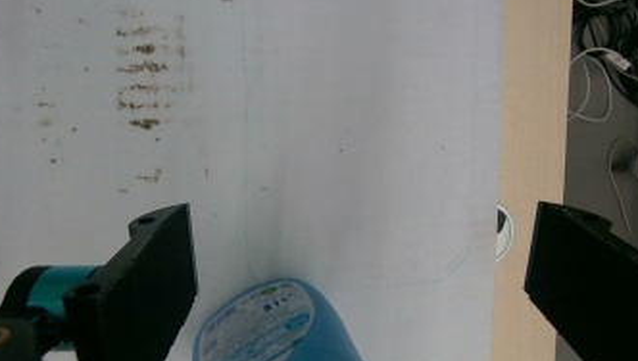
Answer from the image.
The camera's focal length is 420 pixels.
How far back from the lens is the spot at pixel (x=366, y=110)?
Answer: About 30.2 cm.
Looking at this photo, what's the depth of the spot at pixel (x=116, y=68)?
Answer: About 25.2 cm.
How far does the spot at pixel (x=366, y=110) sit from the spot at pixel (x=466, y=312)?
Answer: About 18.3 cm.
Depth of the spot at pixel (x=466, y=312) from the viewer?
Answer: About 33.6 cm.
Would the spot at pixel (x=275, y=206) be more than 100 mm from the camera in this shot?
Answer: Yes.
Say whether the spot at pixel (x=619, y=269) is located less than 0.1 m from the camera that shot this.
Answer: Yes.
